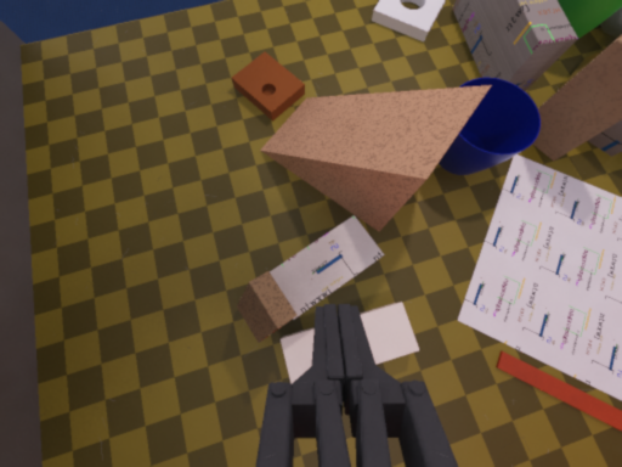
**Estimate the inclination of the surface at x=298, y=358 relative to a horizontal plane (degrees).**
0

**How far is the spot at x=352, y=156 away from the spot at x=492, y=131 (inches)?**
7.8

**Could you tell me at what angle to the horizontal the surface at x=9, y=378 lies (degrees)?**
90

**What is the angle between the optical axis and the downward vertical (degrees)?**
15

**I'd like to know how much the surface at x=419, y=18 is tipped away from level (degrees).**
0

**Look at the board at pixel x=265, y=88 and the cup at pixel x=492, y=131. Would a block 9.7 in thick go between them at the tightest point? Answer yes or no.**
No.

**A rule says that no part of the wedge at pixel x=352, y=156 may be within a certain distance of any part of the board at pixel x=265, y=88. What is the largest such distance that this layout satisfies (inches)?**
0.2

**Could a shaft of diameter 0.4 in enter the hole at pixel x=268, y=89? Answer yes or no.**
Yes.

